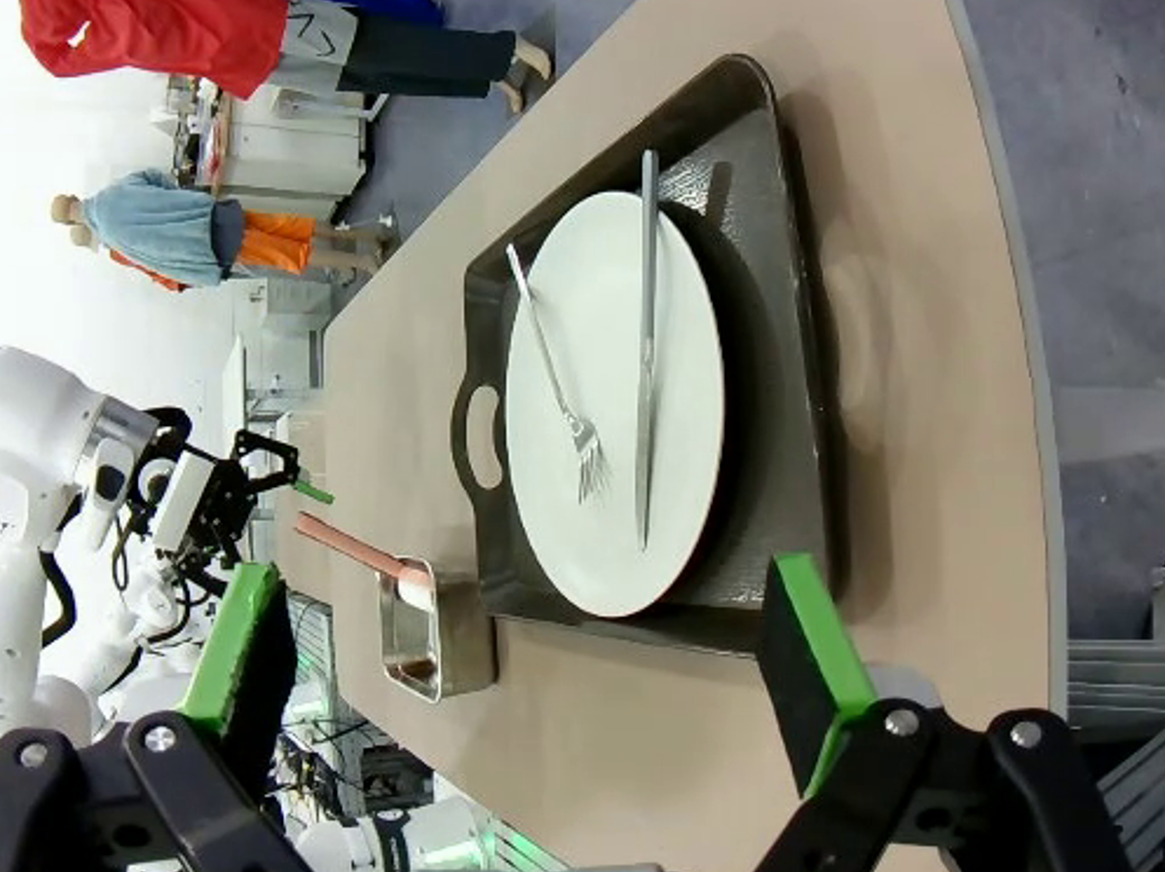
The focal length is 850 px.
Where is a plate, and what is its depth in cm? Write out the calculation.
Position in the image: (617, 399)
Endpoints: (603, 615), (625, 196)
Apparent span = sqrt((625 - 603)^2 + (615 - 196)^2) = 420 px
Physical span ≈ 25.4 cm
Distance = focal length * physical span / apparent span = 850 * 25.4 / 420 = 51.4 cm
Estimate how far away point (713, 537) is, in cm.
44.3
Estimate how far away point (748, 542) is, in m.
0.418
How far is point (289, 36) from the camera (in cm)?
212.5
